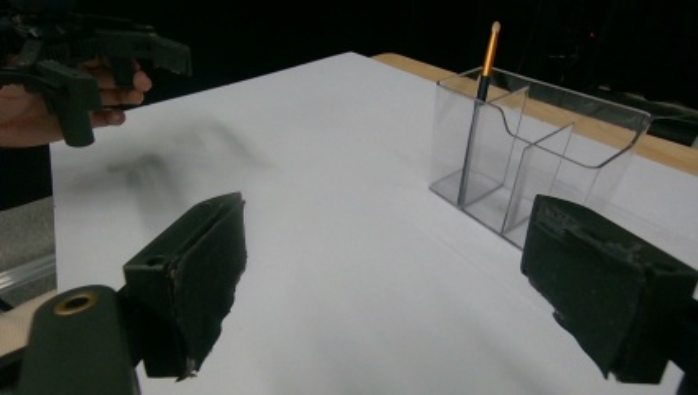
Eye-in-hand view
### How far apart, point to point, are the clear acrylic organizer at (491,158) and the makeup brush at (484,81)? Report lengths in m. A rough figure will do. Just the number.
0.07

